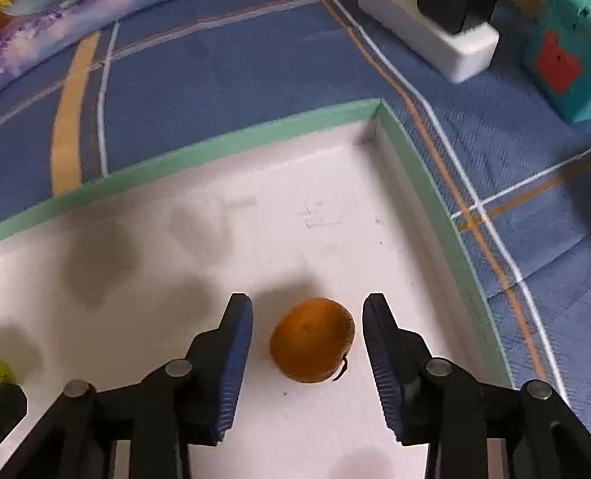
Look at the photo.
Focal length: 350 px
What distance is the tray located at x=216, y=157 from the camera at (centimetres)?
around 17 cm
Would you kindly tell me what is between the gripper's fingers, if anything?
A small, round orange object.
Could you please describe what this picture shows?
Two black gripper fingers are on either side of a small, round orange object over a white tray with a green rim, which rests on a blue cloth with orange and white stripes.
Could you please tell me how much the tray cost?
Sorry, the photo can't show that.
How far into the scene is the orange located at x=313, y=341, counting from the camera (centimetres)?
around 12 cm
